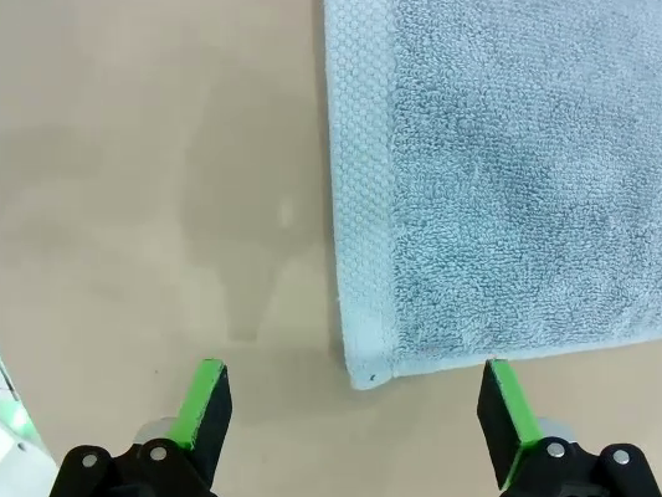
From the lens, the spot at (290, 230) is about 14.2 cm away.
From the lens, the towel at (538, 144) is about 13.1 cm away.
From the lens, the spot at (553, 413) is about 18.3 cm away.
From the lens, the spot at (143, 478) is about 8.5 cm away.
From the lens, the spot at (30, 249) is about 14.2 cm away.
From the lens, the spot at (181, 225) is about 14.0 cm away.
